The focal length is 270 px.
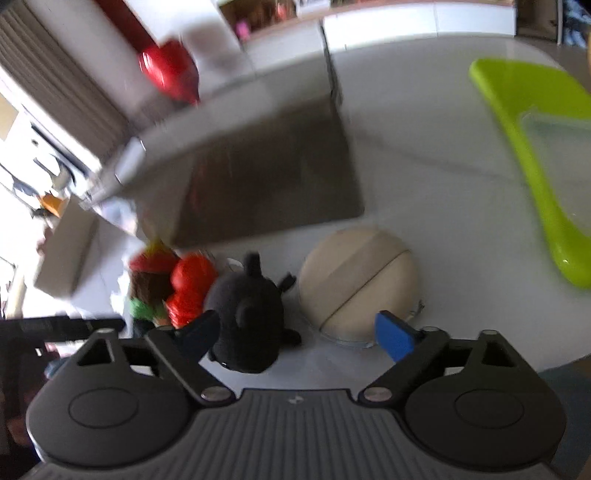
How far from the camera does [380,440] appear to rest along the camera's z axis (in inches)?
1.73

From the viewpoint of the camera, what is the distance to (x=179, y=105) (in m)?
0.333

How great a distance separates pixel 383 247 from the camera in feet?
0.668

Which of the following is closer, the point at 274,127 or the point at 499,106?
the point at 274,127

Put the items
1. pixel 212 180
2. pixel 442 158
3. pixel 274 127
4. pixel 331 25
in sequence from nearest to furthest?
pixel 274 127 → pixel 212 180 → pixel 442 158 → pixel 331 25

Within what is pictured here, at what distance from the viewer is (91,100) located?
3.830 feet

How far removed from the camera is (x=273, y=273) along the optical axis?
0.275 meters

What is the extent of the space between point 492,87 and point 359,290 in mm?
340

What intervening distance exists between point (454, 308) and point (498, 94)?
0.974 feet

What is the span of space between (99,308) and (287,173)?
39.4 cm

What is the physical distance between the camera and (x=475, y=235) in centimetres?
21.6

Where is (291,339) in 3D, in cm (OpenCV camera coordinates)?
(-0.5, 7.0, 22.1)

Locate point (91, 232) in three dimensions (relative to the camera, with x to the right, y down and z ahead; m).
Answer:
(-0.465, -0.049, 0.493)

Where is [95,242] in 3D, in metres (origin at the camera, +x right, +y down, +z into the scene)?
(-0.428, -0.025, 0.468)

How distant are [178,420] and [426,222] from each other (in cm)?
25.2

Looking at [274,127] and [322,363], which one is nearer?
[274,127]

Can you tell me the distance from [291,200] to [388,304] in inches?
4.64

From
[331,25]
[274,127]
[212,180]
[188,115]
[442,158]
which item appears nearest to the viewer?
[274,127]

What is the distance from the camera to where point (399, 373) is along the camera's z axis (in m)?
0.065

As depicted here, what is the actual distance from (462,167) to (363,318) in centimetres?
20.2

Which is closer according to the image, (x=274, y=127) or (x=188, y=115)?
(x=274, y=127)

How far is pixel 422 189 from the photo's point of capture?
0.257m

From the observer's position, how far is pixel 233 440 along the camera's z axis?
0.044m
